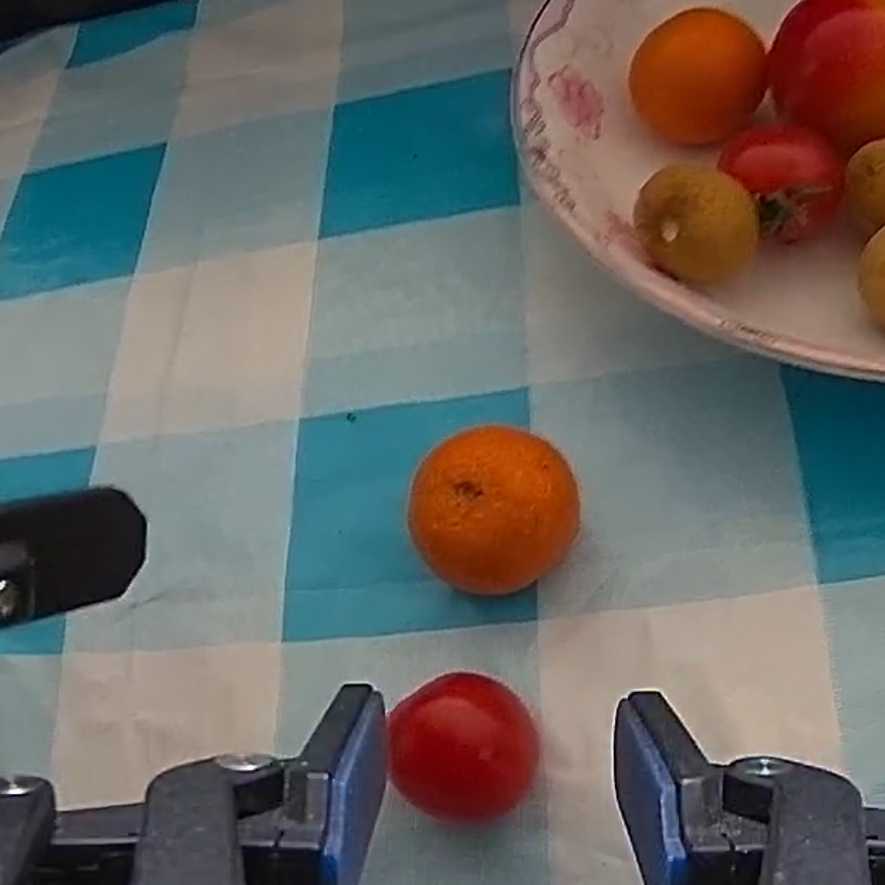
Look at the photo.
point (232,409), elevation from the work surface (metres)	0.000
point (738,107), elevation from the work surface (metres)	0.020
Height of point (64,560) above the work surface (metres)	0.080
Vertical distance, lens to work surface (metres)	0.196
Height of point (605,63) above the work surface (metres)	0.015
